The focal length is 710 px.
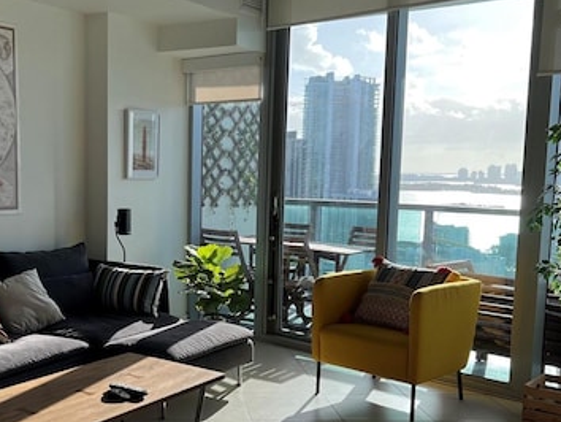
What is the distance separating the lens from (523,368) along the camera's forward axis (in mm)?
4505

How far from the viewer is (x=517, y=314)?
4517mm

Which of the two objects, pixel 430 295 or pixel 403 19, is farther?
pixel 403 19

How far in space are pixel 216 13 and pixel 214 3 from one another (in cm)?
14

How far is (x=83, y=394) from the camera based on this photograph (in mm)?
2962

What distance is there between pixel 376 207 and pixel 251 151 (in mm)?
1175

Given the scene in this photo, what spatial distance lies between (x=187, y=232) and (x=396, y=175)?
1.82 metres

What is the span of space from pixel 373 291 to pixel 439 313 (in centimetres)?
55

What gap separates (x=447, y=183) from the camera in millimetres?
4915

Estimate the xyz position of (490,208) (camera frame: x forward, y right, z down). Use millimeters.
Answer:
(4726, 1323, -9)

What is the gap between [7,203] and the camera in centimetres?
453

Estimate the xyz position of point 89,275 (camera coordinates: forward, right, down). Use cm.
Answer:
(468, -130, 44)

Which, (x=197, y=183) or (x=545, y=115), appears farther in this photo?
(x=197, y=183)

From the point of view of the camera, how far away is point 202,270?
529cm

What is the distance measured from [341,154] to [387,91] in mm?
569

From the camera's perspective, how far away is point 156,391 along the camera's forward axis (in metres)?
3.08

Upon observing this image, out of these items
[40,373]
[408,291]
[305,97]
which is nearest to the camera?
[40,373]

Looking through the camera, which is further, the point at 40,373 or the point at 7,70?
the point at 7,70

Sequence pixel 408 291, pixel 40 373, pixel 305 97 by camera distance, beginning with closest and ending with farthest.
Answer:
pixel 40 373 → pixel 408 291 → pixel 305 97

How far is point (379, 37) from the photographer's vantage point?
516 cm

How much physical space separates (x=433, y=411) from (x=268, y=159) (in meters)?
2.31

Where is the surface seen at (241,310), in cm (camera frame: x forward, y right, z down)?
(528, -29, 74)

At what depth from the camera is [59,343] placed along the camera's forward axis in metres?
3.76
